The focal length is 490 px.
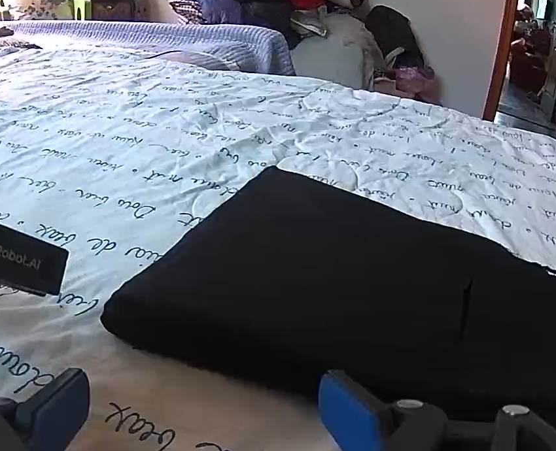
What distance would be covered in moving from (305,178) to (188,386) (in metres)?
0.238

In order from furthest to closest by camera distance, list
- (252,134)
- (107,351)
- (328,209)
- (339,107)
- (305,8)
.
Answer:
(305,8)
(339,107)
(252,134)
(328,209)
(107,351)

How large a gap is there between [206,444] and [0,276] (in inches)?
4.39

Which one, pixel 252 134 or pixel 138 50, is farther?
pixel 138 50

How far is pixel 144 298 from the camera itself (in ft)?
0.855

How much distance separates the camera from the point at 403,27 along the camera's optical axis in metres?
2.524

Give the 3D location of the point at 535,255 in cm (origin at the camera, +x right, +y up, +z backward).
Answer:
(23.2, -2.1, -39.3)

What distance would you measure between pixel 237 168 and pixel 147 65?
0.557m

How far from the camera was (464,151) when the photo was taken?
61.9 cm

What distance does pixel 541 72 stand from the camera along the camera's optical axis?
4.022 m

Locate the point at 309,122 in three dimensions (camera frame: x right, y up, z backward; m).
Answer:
(0.044, 0.137, -0.643)

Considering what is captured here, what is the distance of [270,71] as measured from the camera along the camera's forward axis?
1395 millimetres

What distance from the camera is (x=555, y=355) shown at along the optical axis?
9.80 inches

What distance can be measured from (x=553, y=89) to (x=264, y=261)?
462.6cm

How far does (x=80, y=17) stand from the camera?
2458 mm

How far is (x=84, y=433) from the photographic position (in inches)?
7.41

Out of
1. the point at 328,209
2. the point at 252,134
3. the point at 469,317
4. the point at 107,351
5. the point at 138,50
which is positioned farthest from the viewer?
the point at 138,50

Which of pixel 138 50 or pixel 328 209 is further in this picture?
pixel 138 50

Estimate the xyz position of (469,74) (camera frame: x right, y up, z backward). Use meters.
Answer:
(1.134, 0.884, -2.606)

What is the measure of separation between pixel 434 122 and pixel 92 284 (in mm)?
629

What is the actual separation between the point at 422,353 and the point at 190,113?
0.482 m

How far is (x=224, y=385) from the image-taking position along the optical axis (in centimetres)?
23.0

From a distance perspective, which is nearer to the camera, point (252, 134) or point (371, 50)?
point (252, 134)
